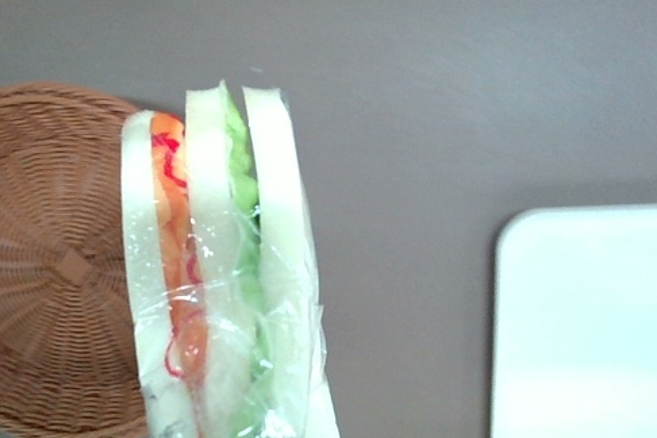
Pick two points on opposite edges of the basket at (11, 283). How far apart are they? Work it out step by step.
Real size ~ 28.0 cm
Edges: (6, 87), (15, 435)
Size in pixels = sqrt((15 - 6)**2 + (435 - 87)**2) = 348 px
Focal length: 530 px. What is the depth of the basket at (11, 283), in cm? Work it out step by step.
Depth = focal length * real size / size in pixels = 530 * 28.0 / 348 = 42.6 cm
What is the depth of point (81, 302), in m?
0.453
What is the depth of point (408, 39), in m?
0.404
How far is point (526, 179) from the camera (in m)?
0.416
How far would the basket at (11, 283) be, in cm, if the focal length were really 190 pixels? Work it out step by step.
Depth = focal length * real size / size in pixels = 190 * 28.0 / 348 = 15.3 cm
